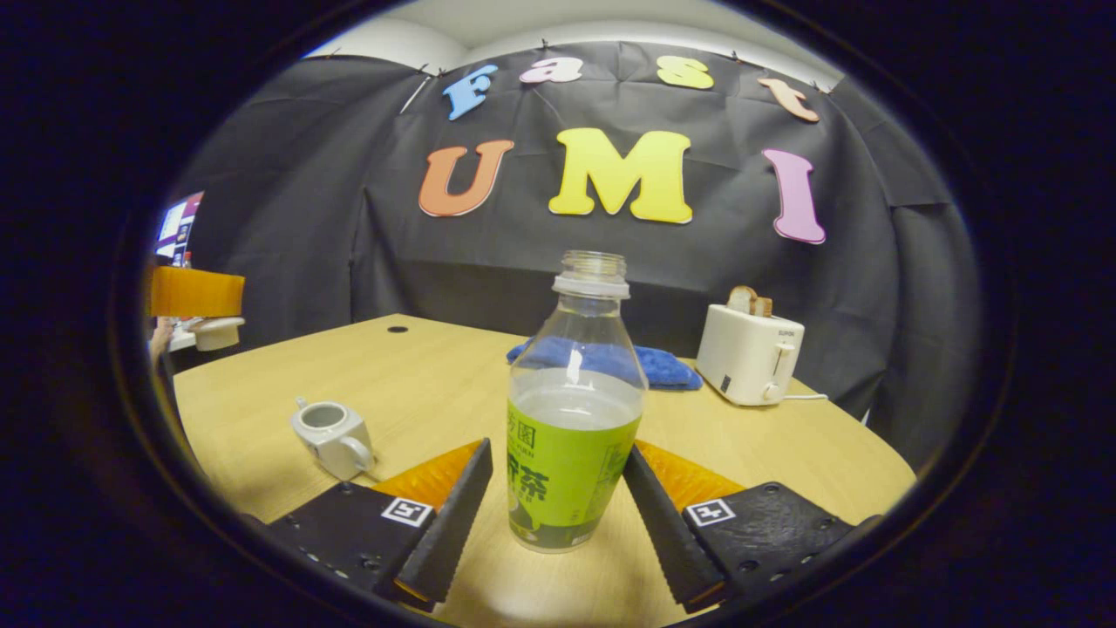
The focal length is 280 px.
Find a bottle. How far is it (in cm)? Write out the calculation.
Pixel: (579, 380)
Edges: (509, 397), (642, 407)
Span in the image = √((642 - 509)² + (407 - 397)²) = 133 px
Actual span ≈ 5.4 cm
Depth = focal length · actual span / span in the image = 280 · 5.4 / 133 = 11.4 cm
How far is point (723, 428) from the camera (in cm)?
30.3
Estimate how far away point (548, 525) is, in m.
0.109
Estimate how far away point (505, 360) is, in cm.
51.9
